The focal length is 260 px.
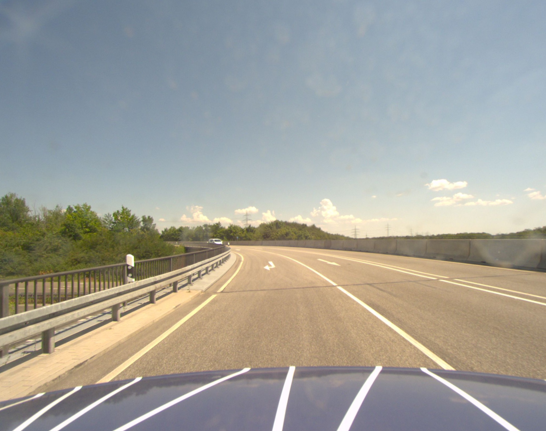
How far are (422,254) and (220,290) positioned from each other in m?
13.8

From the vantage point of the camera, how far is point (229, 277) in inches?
474

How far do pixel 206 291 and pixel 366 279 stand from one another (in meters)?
5.89

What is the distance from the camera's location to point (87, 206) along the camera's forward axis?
71.0m

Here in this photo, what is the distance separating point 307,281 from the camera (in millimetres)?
9760

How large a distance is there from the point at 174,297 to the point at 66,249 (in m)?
66.7

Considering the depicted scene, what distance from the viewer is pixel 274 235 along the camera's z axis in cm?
6931

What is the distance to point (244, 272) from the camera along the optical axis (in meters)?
13.6

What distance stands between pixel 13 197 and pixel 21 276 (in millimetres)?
36565

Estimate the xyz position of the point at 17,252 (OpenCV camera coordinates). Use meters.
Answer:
(-52.30, 7.89, 56.77)

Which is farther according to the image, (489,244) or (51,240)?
(51,240)

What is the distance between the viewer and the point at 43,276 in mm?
53248

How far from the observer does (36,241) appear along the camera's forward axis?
58117 mm

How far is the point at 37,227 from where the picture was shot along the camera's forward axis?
7726 cm

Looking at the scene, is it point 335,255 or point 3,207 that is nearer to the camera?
point 335,255

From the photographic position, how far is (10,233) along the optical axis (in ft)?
214

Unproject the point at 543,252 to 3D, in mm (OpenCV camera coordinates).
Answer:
(10302, 1396, 8823)

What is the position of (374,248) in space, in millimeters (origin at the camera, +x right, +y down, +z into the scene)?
(9543, 3041, 22826)

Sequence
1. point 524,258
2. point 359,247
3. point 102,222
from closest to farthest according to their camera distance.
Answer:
1. point 524,258
2. point 359,247
3. point 102,222

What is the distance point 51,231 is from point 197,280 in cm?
7173

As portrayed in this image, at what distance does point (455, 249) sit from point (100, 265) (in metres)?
65.2

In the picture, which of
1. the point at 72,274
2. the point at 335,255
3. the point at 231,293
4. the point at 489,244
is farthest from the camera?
the point at 72,274
